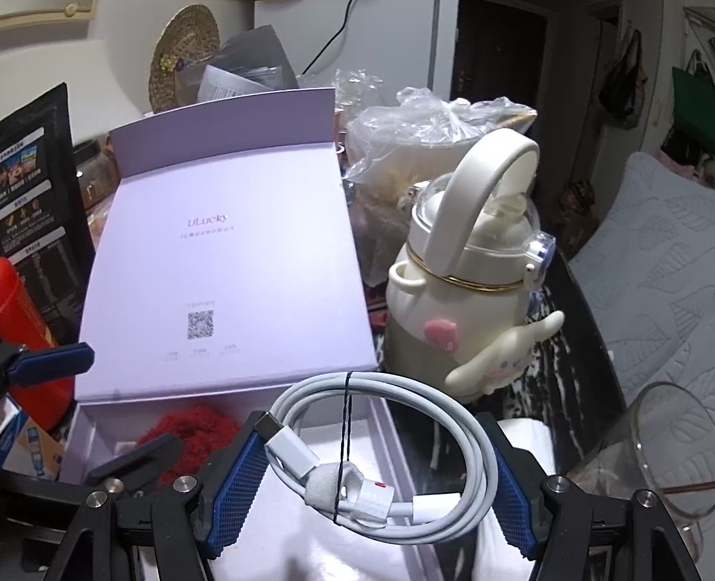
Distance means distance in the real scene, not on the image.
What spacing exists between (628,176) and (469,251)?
2.342ft

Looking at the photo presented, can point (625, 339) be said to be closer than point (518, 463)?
No

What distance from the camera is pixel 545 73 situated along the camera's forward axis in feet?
8.060

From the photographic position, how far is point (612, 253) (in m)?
0.556

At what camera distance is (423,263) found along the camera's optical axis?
0.184 metres

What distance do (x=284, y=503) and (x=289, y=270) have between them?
0.514 ft

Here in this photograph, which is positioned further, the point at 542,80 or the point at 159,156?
the point at 542,80

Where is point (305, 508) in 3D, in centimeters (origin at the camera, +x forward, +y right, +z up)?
(17.7, -3.5, -13.7)

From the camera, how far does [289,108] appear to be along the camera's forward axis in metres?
0.268

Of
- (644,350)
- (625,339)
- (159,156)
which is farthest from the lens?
(625,339)

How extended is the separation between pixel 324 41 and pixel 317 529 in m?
0.907

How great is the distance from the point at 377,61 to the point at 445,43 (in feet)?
0.556

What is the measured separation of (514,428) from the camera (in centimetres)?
19.5

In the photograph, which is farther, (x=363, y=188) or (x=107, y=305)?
(x=363, y=188)

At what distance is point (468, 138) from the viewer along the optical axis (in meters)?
0.252

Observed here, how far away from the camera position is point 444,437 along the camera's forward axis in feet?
0.732

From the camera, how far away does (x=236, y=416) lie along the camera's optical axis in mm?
201

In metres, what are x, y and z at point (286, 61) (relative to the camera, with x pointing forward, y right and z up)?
(0.360, -0.096, 0.305)

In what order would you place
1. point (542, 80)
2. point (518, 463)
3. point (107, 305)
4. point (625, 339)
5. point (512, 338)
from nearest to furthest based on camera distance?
point (518, 463) < point (512, 338) < point (107, 305) < point (625, 339) < point (542, 80)

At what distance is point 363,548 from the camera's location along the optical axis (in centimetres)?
15.7

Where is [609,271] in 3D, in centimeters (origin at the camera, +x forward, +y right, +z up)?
(54.9, 52.0, 5.6)

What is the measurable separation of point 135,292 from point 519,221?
0.853 ft

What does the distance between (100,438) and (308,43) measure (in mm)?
872
